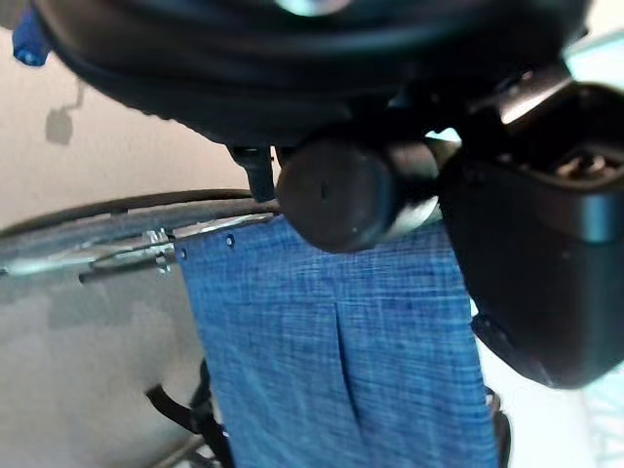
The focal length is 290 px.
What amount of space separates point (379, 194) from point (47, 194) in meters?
0.76

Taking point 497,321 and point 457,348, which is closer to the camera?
point 497,321

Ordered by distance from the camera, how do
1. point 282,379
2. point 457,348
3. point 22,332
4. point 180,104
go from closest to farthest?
point 180,104 → point 457,348 → point 282,379 → point 22,332

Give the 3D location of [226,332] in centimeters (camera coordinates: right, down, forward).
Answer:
(-11.8, 10.6, 34.8)

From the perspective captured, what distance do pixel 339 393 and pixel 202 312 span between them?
216 millimetres

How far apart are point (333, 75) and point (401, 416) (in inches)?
9.31

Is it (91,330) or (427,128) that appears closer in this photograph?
(427,128)

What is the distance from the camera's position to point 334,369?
0.823 ft

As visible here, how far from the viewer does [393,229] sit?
0.220 ft

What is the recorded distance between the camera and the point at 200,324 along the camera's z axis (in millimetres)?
386

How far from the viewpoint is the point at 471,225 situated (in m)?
0.07

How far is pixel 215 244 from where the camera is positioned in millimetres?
340

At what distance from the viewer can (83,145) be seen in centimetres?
63.7

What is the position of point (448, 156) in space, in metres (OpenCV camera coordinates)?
(0.031, -0.022, 0.074)

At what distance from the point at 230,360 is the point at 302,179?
0.34 metres

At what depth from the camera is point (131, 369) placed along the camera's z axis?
62.2cm

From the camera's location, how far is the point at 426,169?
7.2 cm

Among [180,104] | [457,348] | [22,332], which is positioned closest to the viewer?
[180,104]

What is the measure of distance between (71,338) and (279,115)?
71.9cm

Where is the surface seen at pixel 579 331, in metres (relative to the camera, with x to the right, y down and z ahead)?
(0.049, 0.017, 0.056)

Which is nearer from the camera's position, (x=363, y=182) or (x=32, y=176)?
(x=363, y=182)

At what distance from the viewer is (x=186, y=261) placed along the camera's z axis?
1.255ft
